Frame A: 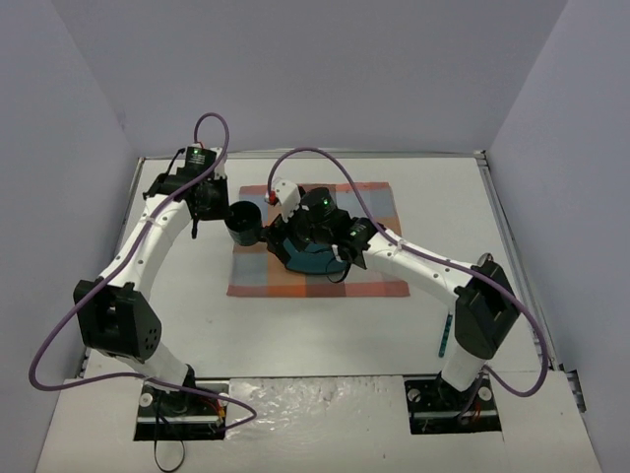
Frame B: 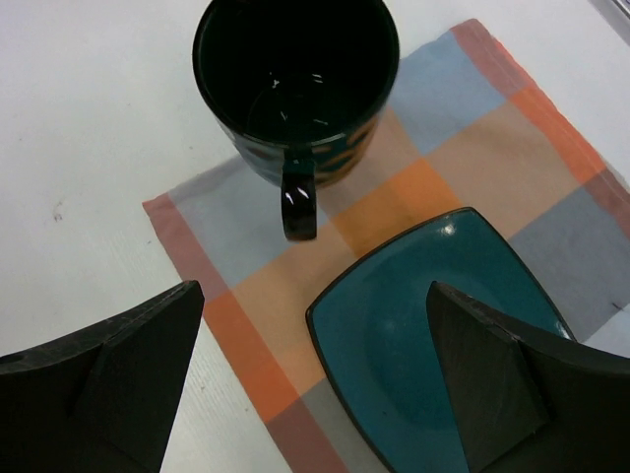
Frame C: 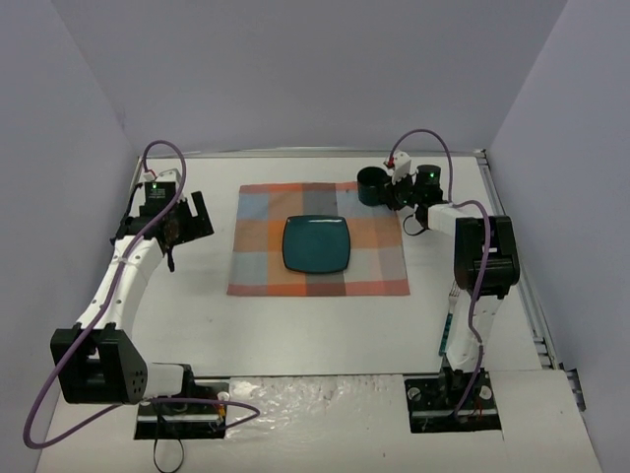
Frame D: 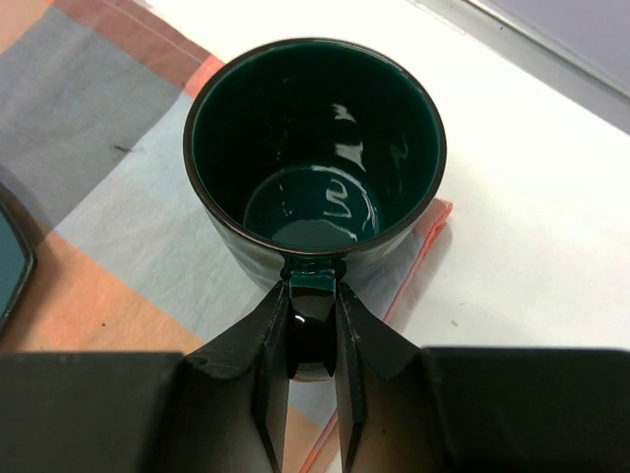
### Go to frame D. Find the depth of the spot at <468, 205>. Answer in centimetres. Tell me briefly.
22.2cm or so.

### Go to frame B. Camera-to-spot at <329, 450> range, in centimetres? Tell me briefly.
Roughly 30.0cm.

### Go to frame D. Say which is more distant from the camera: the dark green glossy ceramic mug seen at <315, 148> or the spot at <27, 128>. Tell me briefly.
The spot at <27, 128>.

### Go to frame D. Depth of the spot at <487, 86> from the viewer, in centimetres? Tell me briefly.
24.6cm, roughly.

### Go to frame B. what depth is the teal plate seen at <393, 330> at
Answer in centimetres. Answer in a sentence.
I'd say 31.0cm.

